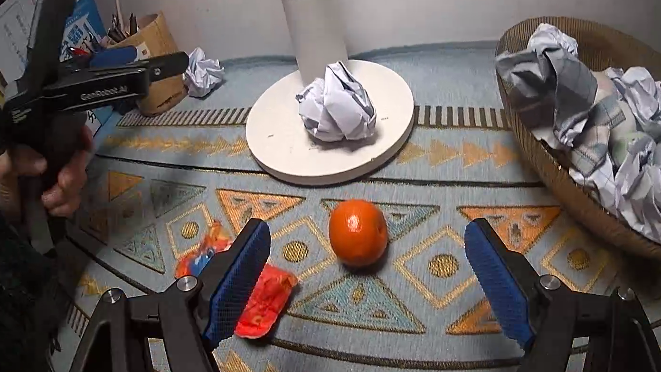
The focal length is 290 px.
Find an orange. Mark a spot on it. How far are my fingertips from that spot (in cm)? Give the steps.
Where the fingertips would meet: pixel (368, 224), depth ≈ 12.9 cm
Orange: pixel (358, 233), depth ≈ 15.9 cm
Forward = object depth − fingertip depth = 15.9 − 12.9 = 3.0 cm
Right of the fingertips ≈ -0.5 cm
Down from the fingertips ≈ 1.3 cm
Distance = √(forward² + right² + down²) = √(3.0² + (-0.5)² + 1.3²) = 3.3 cm
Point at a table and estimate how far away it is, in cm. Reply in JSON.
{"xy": [410, 354], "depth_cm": 13.6}
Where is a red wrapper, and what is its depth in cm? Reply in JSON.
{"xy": [262, 301], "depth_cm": 15.1}
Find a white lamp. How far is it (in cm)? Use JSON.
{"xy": [330, 163], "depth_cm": 22.0}
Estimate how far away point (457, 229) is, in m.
0.189
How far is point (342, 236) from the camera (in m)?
0.160
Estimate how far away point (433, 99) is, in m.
0.281
